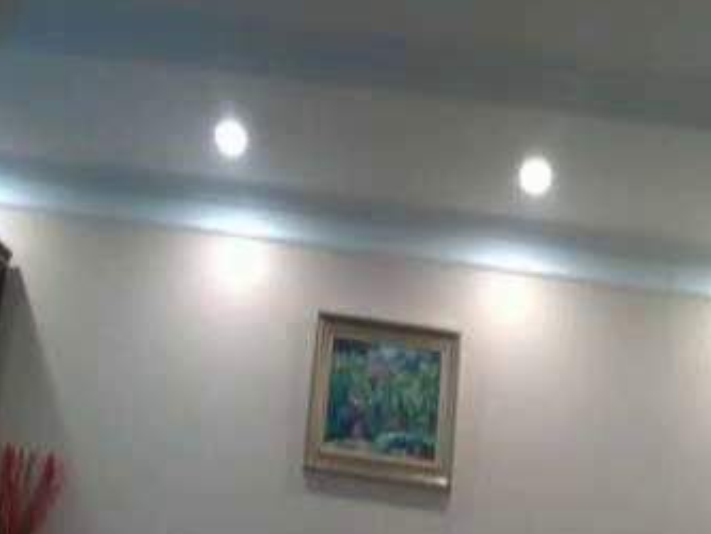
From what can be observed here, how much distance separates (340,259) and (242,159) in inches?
26.52

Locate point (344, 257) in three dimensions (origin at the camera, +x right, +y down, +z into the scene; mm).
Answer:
(-66, -35, 3895)

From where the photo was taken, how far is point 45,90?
133.46 inches

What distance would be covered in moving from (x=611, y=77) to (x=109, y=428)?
2.782 meters

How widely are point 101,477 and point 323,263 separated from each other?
1472mm

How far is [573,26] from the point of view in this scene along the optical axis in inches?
110.01

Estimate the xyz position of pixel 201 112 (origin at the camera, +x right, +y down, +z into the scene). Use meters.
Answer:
(-0.748, -0.556, 3.400)

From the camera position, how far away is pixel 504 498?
3565 millimetres

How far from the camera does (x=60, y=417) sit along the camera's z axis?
3664 millimetres

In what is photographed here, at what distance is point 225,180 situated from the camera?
3.930 m

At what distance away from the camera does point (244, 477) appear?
3.587 m

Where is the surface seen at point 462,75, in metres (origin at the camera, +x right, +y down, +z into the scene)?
(0.450, -0.605, 3.029)

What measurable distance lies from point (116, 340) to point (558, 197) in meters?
2.436

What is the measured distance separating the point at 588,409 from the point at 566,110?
131.2cm

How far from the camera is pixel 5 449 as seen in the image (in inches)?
134.16

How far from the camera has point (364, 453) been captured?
3.626 metres

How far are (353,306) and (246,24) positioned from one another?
131.8 cm

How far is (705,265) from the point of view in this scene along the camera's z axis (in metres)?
3.854
